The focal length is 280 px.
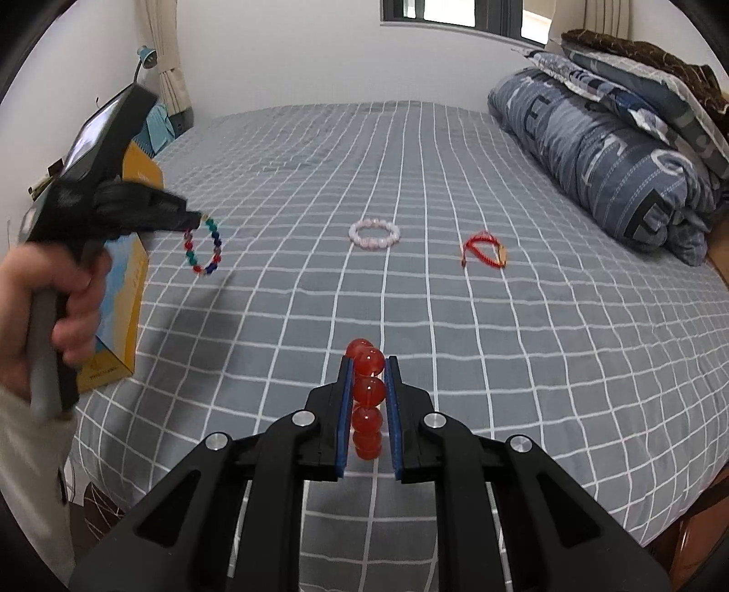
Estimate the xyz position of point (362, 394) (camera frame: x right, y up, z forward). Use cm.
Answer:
(-0.4, -4.1, 11.1)

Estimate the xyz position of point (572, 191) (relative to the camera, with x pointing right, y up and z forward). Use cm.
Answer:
(49.2, 26.0, 52.6)

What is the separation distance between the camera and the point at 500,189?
53.9 cm

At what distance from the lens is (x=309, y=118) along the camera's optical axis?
2.937 feet

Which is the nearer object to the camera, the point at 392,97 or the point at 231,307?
the point at 231,307

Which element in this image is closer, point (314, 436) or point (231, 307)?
point (314, 436)

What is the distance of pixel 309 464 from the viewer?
0.199 feet

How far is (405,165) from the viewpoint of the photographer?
0.62 metres

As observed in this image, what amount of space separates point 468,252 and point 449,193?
20.5cm

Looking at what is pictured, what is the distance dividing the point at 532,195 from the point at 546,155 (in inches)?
8.00

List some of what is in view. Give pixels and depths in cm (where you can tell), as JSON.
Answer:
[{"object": "grey checked bedsheet", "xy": [410, 296], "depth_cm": 30.4}, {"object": "red bead bracelet", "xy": [367, 401]}, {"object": "multicoloured bracelet", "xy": [203, 248]}, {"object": "red cord bracelet", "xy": [484, 249]}, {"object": "pink bead bracelet", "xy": [375, 233]}]

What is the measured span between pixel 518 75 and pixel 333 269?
1.04 meters

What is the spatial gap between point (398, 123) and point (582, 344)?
889 mm

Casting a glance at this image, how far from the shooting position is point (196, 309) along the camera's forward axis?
0.29 m

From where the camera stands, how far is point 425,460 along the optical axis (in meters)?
0.06

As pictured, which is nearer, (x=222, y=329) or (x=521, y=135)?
(x=222, y=329)

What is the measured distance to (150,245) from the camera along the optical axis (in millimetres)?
390

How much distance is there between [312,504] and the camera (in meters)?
0.16
